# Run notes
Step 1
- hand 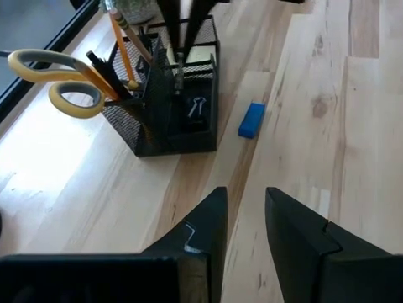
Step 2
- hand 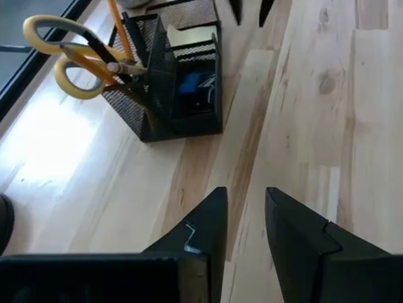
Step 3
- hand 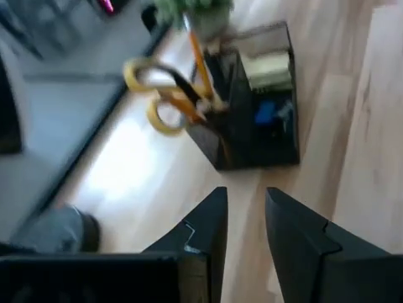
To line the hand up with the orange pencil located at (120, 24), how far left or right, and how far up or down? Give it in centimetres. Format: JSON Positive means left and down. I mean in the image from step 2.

{"left_cm": 12.3, "down_cm": -8.6}

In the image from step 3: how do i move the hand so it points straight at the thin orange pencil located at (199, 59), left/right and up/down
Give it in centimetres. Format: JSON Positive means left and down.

{"left_cm": 4.1, "down_cm": -5.1}

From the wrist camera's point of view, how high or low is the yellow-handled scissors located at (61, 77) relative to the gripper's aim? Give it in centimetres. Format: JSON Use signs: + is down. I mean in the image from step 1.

{"down_cm": -3.9}

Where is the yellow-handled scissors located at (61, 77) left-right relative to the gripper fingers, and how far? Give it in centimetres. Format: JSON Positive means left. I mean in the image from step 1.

{"left_cm": 14.3}

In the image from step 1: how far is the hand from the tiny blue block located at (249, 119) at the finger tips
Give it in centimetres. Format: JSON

{"result_cm": 23.9}

